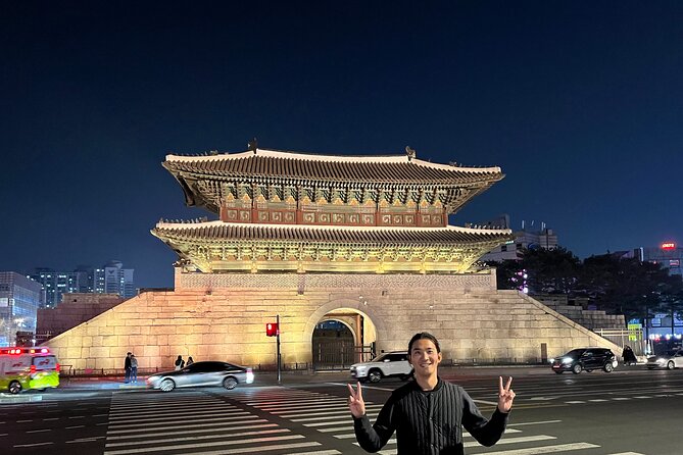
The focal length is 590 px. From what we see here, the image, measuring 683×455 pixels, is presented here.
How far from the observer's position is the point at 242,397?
65.2ft

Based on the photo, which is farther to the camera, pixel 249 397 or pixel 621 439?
pixel 249 397

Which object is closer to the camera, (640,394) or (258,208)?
(640,394)

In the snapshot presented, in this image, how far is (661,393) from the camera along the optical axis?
18.4 metres

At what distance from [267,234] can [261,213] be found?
77.1 inches

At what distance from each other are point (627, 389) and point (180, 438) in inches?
616

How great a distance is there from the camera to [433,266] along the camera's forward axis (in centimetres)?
3481

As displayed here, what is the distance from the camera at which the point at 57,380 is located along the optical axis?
24047 millimetres

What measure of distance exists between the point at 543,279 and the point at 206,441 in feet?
186

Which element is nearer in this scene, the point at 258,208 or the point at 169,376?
the point at 169,376

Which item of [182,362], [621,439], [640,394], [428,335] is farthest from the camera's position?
[182,362]

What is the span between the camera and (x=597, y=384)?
22.6 metres

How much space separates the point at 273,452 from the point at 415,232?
1001 inches

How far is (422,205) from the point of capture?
35.6m

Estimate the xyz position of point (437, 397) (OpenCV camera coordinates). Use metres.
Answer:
(0.68, 1.20, 4.16)

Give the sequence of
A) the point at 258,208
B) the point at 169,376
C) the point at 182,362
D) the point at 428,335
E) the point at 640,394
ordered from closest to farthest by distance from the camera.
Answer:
the point at 428,335 < the point at 640,394 < the point at 169,376 < the point at 182,362 < the point at 258,208

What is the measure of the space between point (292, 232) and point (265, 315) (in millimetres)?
4891

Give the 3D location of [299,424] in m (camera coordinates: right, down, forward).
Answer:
(-0.90, 4.26, 12.69)

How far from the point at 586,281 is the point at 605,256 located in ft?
21.9

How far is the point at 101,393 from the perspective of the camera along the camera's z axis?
22.3m

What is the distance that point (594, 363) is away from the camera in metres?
30.3

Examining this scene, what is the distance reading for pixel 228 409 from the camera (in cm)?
1603

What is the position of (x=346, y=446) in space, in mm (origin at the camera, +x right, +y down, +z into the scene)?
(88, 3761, 10094)
